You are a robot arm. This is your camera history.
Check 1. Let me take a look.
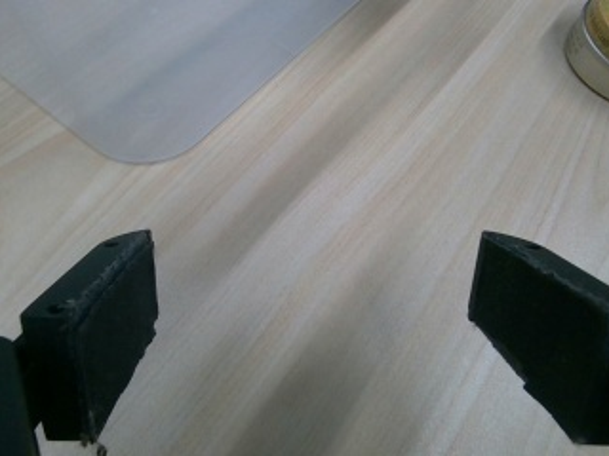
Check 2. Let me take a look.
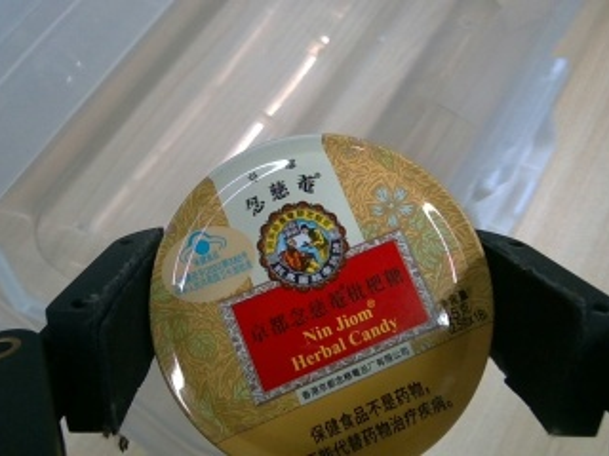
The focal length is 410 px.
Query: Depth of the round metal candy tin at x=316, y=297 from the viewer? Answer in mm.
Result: approx. 78 mm
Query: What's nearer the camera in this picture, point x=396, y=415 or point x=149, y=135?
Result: point x=396, y=415
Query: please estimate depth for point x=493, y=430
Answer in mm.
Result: approx. 222 mm
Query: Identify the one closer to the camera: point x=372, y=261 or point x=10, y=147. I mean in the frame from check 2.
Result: point x=372, y=261
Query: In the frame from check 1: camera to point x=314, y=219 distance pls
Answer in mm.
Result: approx. 157 mm
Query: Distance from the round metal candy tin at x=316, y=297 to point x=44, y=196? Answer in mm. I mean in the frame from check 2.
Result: approx. 221 mm
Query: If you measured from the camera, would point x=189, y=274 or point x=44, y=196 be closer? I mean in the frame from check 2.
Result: point x=189, y=274
